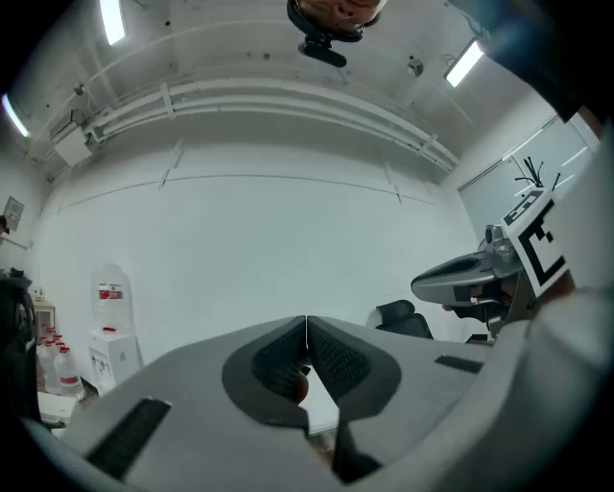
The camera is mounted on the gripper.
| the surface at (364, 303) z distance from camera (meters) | 1.03 |
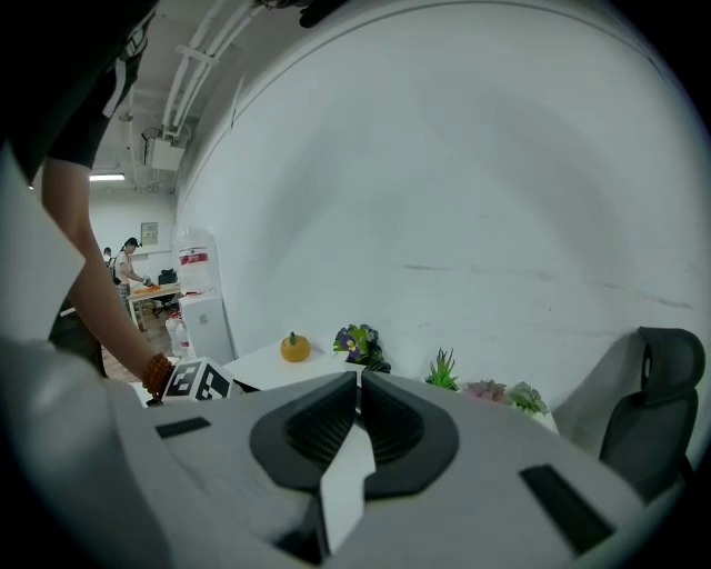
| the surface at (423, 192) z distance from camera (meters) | 0.33 |
